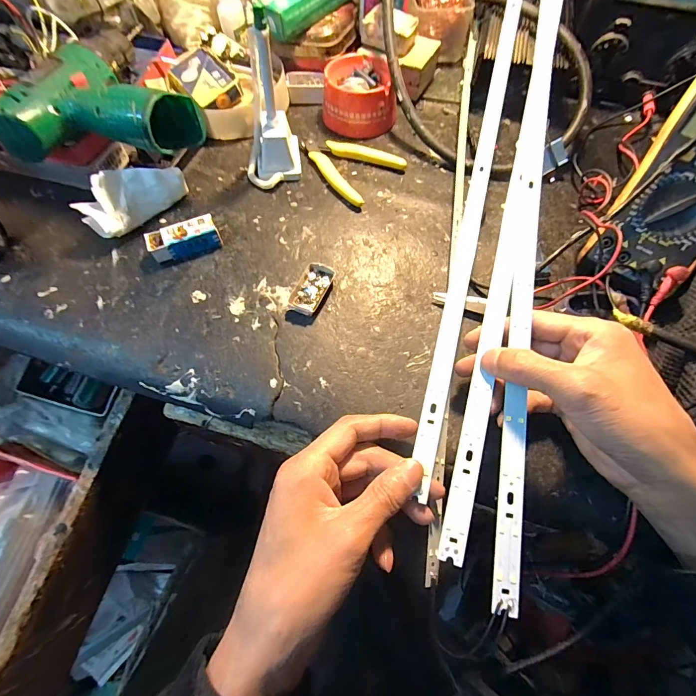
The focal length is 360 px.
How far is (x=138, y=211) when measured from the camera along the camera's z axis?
0.35 m

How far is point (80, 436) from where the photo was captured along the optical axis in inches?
14.79

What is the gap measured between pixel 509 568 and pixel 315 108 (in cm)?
50.8

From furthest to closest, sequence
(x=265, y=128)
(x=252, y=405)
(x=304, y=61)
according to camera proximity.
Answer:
(x=304, y=61)
(x=265, y=128)
(x=252, y=405)

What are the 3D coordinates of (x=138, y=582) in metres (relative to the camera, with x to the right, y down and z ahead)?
(-0.408, 0.458, 0.726)

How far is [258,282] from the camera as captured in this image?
0.33 meters

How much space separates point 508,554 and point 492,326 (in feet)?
0.48

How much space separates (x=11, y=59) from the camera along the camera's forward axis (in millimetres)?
403

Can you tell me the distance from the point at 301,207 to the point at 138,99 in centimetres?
15.4

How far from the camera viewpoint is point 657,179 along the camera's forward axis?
0.29 metres

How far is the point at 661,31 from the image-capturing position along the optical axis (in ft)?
1.24

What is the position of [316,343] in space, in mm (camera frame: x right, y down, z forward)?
(-26, -4, 305)

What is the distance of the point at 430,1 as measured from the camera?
0.44 m

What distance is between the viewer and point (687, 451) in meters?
0.19

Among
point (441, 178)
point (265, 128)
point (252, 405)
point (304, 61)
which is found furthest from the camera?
point (304, 61)

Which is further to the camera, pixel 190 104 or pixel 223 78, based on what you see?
pixel 223 78

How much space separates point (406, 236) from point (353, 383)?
0.530 ft

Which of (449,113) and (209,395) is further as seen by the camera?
(449,113)

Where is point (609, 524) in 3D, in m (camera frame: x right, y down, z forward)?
(0.187, 0.126, 0.256)

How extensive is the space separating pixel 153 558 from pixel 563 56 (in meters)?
0.97

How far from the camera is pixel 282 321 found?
313mm

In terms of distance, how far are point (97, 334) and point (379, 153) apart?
32.9 centimetres

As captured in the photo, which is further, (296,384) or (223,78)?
(223,78)
